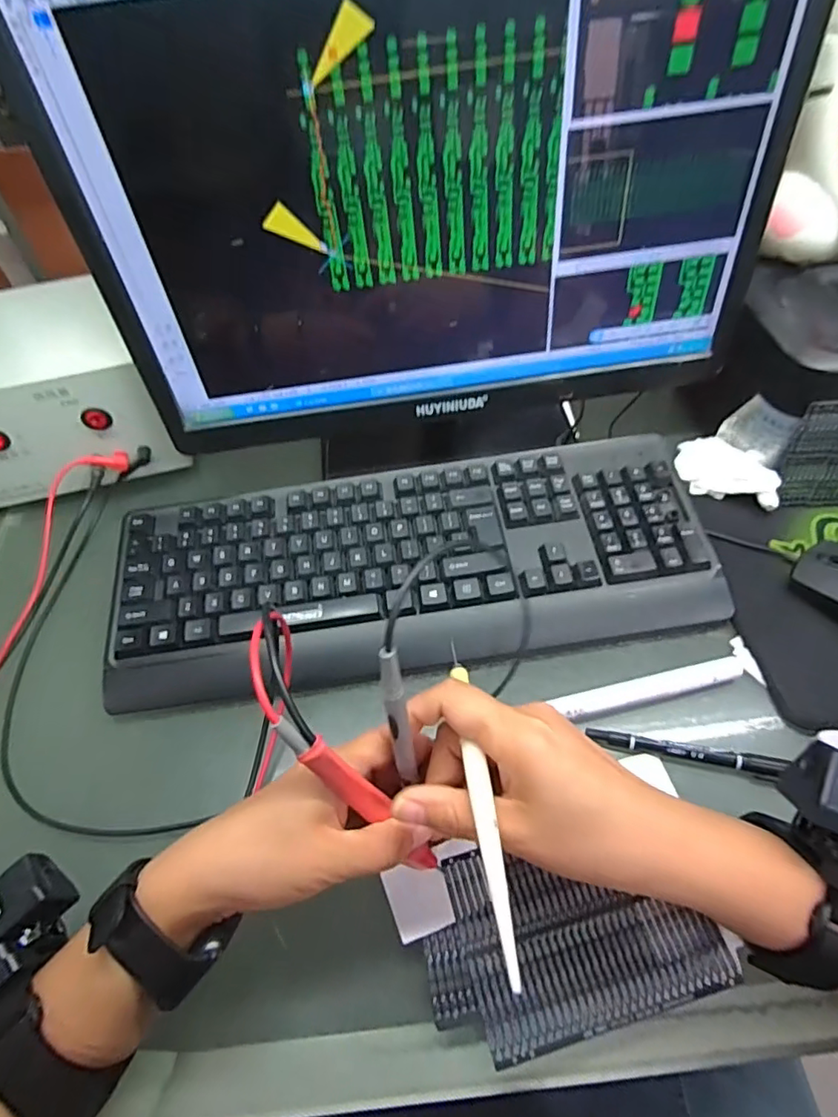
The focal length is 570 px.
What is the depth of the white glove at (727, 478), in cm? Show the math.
Edge pixels: (673, 460), (781, 482)
Real span: about 9.1 cm
Apparent span = sqrt((781 - 673)^2 + (482 - 460)^2) = 110 px
Depth = focal length * real span / apparent span = 570 * 9.1 / 110 = 47.2 cm
